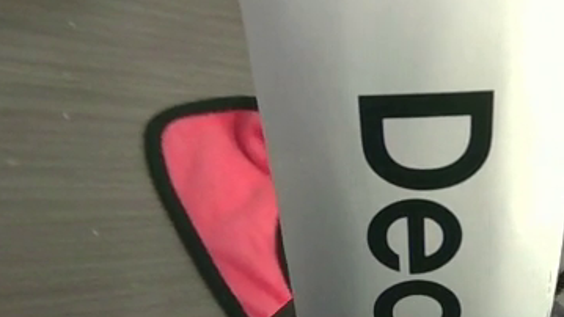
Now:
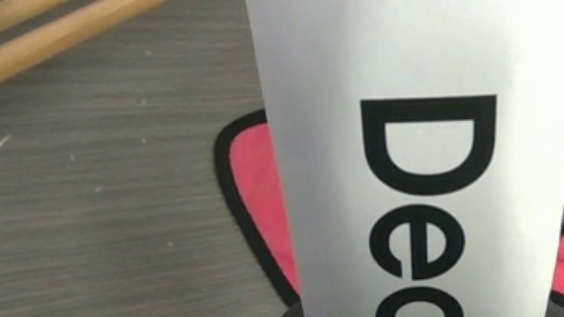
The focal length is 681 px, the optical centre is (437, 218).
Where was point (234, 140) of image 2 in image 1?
[167, 129]
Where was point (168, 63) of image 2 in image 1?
[93, 38]
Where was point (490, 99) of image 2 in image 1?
moved
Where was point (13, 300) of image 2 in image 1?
out of view
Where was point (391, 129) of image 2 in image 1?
moved
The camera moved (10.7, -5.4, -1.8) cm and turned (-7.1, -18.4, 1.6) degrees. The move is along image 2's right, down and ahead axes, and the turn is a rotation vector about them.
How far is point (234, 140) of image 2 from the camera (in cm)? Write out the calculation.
In image 1: (167, 129)
Lens distortion: small
With the camera's turn undone = (167, 129) rotated by (7.1, 18.4, -1.6) degrees = (392, 54)
Parallax in x = 392 - 234 = 158 px
Pixels from centre = 392 - 437 = -45 px
Depth = (focal length * move right - pixels from centre * move ahead) / parallax = (681 * 10.7 - (-45) * (-1.8)) / 158 = (7286.7 - 81) / 158 = 7205.7 / 158 = 45.6 cm
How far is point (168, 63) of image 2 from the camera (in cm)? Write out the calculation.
In image 1: (93, 38)
Lens distortion: small
With the camera's turn undone = (93, 38) rotated by (7.1, 18.4, -1.6) degrees = (323, -26)
Parallax in x = 323 - 168 = 155 px
Pixels from centre = 323 - 437 = -114 px
Depth = (focal length * move right - pixels from centre * move ahead) / parallax = (681 * 10.7 - (-114) * (-1.8)) / 155 = (7286.7 - 205.2) / 155 = 7081.5 / 155 = 45.7 cm
